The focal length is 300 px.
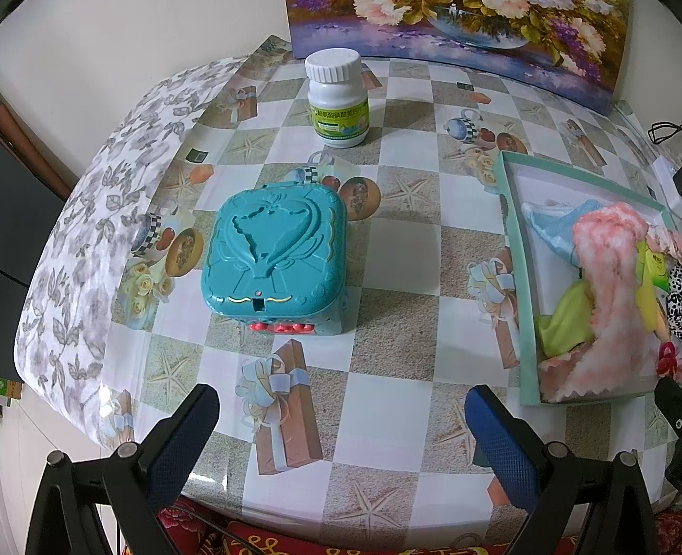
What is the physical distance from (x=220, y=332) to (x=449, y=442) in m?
0.198

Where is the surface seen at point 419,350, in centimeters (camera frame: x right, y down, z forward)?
(5.8, 5.2, 20.5)

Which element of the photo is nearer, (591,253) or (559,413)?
(591,253)

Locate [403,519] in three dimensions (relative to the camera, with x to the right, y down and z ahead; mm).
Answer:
(44, 166, 149)

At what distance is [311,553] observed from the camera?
129 mm

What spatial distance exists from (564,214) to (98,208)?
1.913ft

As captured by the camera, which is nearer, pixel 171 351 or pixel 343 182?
pixel 171 351

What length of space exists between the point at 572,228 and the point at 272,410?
10.26 inches

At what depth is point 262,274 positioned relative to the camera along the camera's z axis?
0.144 m

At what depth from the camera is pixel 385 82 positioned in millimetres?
351

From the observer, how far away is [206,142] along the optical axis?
1.045 ft

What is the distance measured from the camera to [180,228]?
10.64 inches

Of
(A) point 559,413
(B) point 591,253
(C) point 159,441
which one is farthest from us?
(A) point 559,413

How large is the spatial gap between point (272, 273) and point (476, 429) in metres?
0.117

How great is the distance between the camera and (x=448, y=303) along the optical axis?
218 mm

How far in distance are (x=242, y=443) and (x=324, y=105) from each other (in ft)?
0.973

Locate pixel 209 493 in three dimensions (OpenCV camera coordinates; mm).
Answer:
(-104, 166, 168)

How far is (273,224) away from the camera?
15.5 cm

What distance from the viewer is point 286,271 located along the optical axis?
0.474 ft

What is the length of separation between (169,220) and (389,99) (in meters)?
0.304

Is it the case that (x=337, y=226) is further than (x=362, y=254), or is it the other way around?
(x=362, y=254)

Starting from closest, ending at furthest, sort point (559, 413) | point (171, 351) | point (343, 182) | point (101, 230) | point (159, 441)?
1. point (159, 441)
2. point (559, 413)
3. point (171, 351)
4. point (343, 182)
5. point (101, 230)

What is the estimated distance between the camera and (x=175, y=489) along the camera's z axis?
62 millimetres
